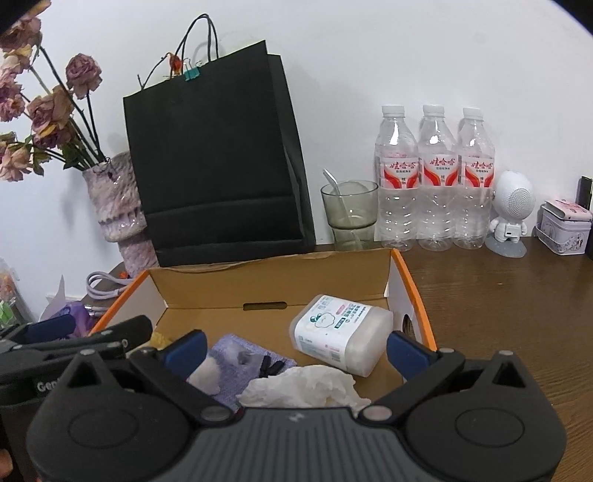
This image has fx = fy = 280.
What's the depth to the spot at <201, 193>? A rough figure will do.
By my estimate, the spot at <201, 193> is 360 millimeters from the camera.

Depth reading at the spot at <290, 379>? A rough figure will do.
The scene depth at the spot at <290, 379> is 172 millimeters.

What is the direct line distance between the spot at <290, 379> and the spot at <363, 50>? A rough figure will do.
The 3D distance between the spot at <290, 379> and the spot at <363, 50> comes to 430 millimeters.

